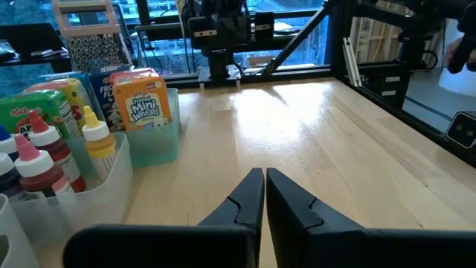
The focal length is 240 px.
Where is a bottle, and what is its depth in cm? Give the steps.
Pixel: (47, 141)
Edges: (30, 120), (85, 182)
Apparent size = √((85 − 30)² + (182 − 120)²) = 83 px
True size ≈ 10.6 cm
Distance from the camera = focal length × true size / apparent size = 240 × 10.6 / 83 = 30.7 cm
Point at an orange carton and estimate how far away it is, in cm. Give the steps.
Pixel: (139, 90)
Edges: (117, 106), (166, 95)
Apparent size = √((166 − 117)² + (106 − 95)²) = 50 px
True size ≈ 7.4 cm
Distance from the camera = focal length × true size / apparent size = 240 × 7.4 / 50 = 35.5 cm
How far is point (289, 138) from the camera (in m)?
0.434
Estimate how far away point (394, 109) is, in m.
0.509
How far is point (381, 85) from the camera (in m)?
0.764
